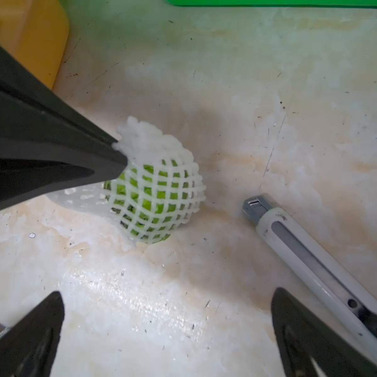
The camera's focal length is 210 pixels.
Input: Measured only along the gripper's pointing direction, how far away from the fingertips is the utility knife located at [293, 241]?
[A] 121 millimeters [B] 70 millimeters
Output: B
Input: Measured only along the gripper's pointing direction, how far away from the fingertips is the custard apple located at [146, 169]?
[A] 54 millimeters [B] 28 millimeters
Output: A
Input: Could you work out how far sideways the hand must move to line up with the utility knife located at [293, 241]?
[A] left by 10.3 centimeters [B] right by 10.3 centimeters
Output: B
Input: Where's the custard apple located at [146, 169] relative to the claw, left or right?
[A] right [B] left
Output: B
